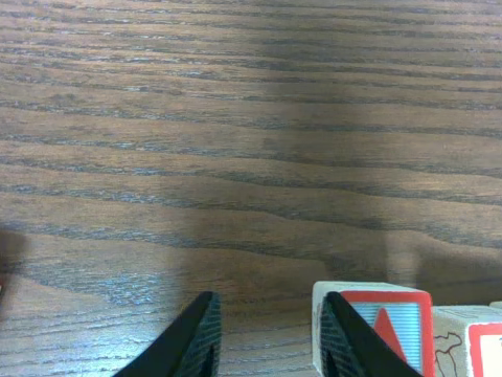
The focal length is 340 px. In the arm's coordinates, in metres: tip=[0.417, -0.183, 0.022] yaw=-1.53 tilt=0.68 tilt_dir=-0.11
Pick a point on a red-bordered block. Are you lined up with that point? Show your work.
Red-bordered block: pixel (392, 305)
Where the gripper would land if it went straight down: (255, 298)
Gap right in the image ≈ 0.037 m
Gap up in the image ≈ 0.000 m
Image right, in the arm's axes = (cos(yaw), sin(yaw)) = (cos(-1.53), sin(-1.53)) = (0.041, -0.999)
Image up, in the arm's axes = (-sin(yaw), cos(yaw)) = (0.999, 0.041)
Move = gap right × image right + gap up × image up = 0.037 × (0.041, -0.999) + 0.000 × (0.999, 0.041) = (0.002, -0.037) m
Goal = tip + move = (0.417, -0.183) + (0.002, -0.037) = (0.419, -0.220) m
Length of the move = √(0.002² + (-0.037)²) = 0.037 m
Lined up (within 0.02 m)? 0.037 ≥ 0.02, so no
